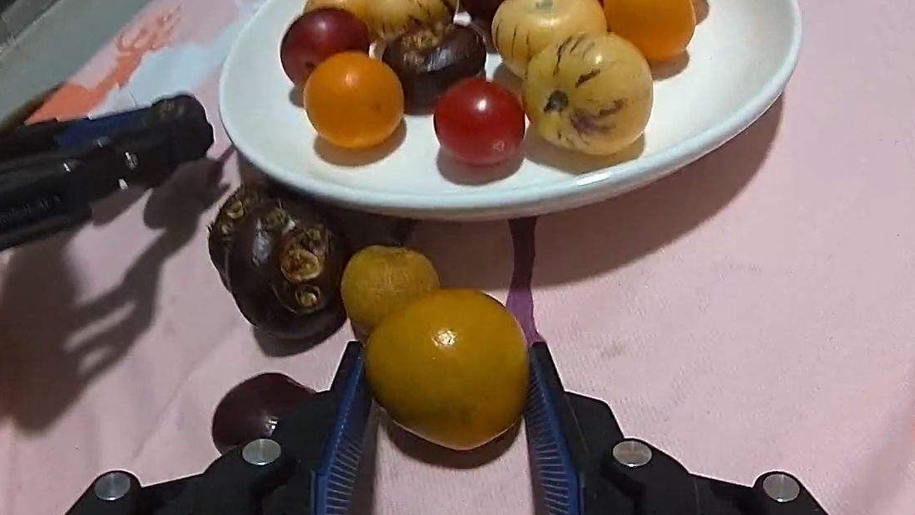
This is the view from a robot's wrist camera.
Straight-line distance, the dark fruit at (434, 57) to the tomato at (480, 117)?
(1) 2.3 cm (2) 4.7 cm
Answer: 2
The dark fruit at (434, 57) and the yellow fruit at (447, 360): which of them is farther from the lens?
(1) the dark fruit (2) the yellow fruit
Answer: 1
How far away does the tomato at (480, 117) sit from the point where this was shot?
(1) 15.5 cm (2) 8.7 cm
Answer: 1
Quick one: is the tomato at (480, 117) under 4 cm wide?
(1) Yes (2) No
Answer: 1
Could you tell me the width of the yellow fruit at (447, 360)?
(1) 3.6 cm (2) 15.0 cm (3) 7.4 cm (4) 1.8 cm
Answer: 1
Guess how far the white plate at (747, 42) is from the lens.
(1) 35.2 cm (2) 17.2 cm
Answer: 2
